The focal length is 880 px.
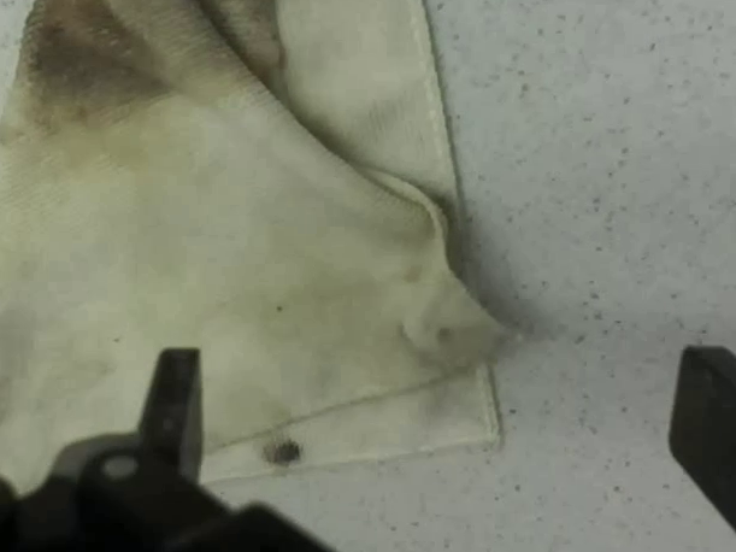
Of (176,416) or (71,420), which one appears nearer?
(176,416)

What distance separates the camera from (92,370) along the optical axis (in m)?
0.331

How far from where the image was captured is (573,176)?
0.979 ft

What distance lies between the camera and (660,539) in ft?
1.184

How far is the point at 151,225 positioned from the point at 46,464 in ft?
0.391

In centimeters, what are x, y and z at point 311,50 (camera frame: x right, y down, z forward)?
(-1.8, -7.2, 27.9)

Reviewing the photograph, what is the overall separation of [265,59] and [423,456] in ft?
0.534

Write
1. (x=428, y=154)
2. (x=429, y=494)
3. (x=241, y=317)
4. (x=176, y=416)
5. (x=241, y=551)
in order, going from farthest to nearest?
(x=429, y=494), (x=241, y=317), (x=428, y=154), (x=176, y=416), (x=241, y=551)

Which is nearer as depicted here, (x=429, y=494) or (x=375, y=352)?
(x=375, y=352)

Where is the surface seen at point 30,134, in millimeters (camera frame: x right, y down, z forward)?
(-115, -49, 291)

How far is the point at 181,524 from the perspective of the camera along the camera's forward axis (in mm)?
99

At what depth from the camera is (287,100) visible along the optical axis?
0.939ft

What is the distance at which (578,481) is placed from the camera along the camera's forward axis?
1.148 feet

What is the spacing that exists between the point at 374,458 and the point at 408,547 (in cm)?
4.7

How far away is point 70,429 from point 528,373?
179mm

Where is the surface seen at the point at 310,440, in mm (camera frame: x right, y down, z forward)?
(-23, 64, 343)

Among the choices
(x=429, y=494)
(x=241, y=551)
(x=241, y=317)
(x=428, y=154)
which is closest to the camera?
(x=241, y=551)

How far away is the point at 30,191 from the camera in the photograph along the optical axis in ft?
0.980

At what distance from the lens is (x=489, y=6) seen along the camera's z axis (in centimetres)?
27.6

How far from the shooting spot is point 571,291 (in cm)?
31.6

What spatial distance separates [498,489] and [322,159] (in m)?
0.151

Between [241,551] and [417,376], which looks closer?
[241,551]

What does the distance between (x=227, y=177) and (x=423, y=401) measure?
0.112m
